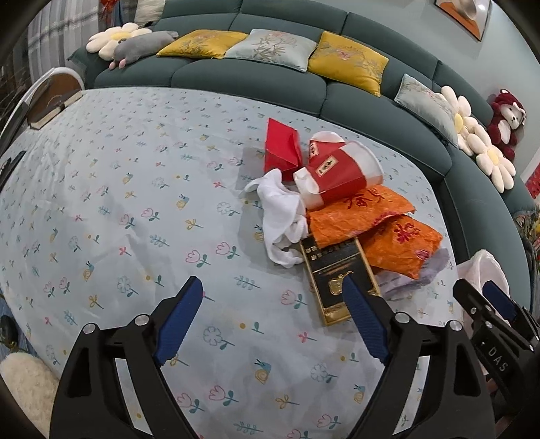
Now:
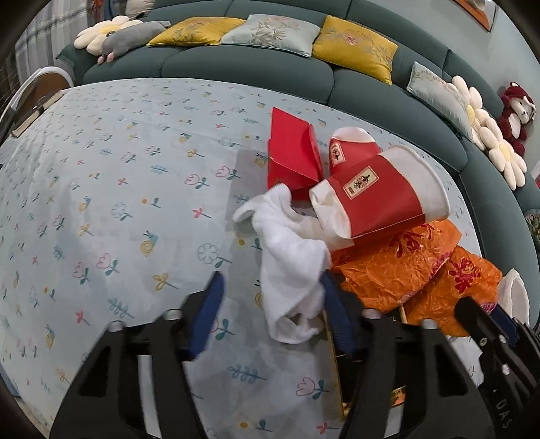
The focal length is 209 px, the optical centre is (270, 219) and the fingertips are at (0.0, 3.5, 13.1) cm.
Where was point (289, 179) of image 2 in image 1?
[279, 165]
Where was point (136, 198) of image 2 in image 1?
[171, 175]
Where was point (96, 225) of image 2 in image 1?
[138, 191]
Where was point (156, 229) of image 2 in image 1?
[187, 194]
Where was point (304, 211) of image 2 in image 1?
[290, 187]
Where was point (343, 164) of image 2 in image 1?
[317, 156]
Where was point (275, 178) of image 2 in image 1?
[270, 165]
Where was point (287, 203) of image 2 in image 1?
[279, 180]
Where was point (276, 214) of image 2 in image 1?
[271, 185]
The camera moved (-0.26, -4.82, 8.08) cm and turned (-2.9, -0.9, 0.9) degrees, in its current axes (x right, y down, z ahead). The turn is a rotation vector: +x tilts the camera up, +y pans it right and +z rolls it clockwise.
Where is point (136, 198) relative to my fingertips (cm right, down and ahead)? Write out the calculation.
Match in image 1: (171, 175)
Lens distortion: too large to triangulate
Estimated depth ~ 16.1 cm
Right of the camera ~ -12.3 cm
Down from the camera ~ -1.9 cm
From the fingertips = (right, down, depth) - fingertips = (-12.3, -1.9, 16.1) - (0.0, 3.5, 13.1) = (-12.3, -5.4, 3.0) cm
If I closed now, would that point be between the fingertips? no
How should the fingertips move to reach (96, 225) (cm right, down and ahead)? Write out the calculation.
Match in image 1: (138, 191)
Lens distortion: too large to triangulate
Estimated depth ~ 13.8 cm
Right of the camera ~ -15.7 cm
Down from the camera ~ 0.5 cm
From the fingertips = (right, down, depth) - fingertips = (-15.7, 0.5, 13.8) - (0.0, 3.5, 13.1) = (-15.7, -3.0, 0.7) cm
If I closed now, would that point be between the fingertips? no
